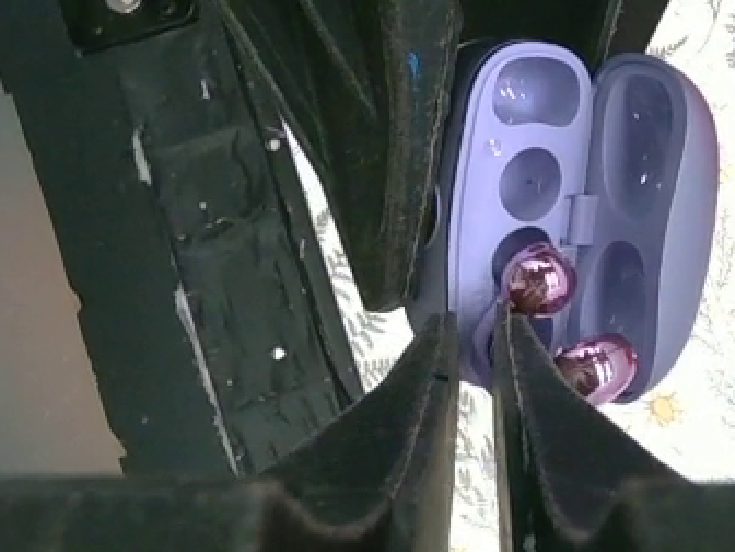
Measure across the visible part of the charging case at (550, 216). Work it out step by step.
Actual size ~ 5.0 cm
Edges: (436, 194), (710, 249)
Apparent size = sqrt((710 - 436)**2 + (249 - 194)**2) = 279 px
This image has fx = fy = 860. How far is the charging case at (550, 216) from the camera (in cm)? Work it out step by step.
Depth = focal length * actual size / apparent size = 860 * 5.0 / 279 = 15.4 cm
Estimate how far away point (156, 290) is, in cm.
45.9
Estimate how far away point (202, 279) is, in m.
0.463
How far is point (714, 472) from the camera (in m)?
0.469
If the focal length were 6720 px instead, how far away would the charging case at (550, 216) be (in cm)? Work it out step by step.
Depth = focal length * actual size / apparent size = 6720 * 5.0 / 279 = 120.4 cm
